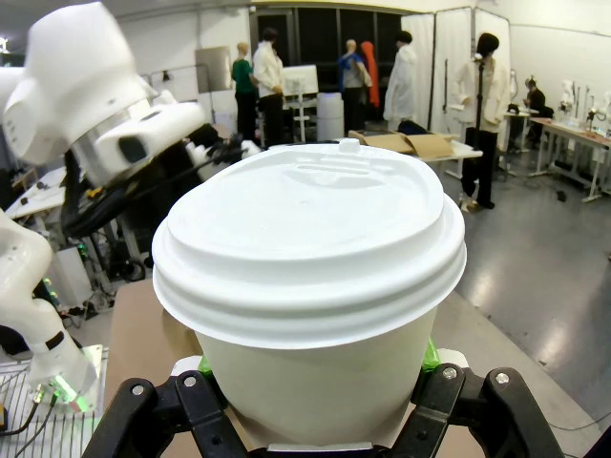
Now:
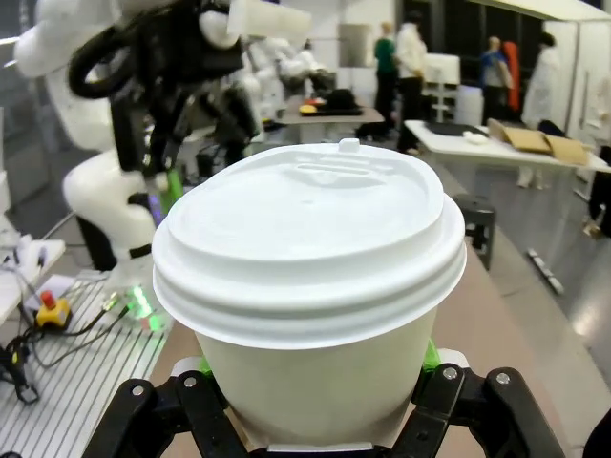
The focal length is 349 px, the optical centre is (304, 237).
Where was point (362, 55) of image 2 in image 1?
[221, 78]
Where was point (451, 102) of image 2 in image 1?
[312, 111]
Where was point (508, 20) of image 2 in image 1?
[364, 20]
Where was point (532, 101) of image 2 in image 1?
[392, 98]
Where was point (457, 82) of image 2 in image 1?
[316, 90]
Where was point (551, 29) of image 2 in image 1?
[408, 23]
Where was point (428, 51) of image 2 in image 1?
[284, 65]
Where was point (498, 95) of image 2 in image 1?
[359, 96]
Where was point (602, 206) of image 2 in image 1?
[476, 181]
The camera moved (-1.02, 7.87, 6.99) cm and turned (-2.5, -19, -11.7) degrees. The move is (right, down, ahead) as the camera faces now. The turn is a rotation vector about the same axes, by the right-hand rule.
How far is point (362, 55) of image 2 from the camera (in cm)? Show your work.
In image 1: (221, 78)
Lens distortion: too large to triangulate
Estimated depth: about 564.9 cm
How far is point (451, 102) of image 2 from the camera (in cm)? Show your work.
In image 1: (312, 111)
Lens distortion: too large to triangulate
Estimated depth: about 473.8 cm
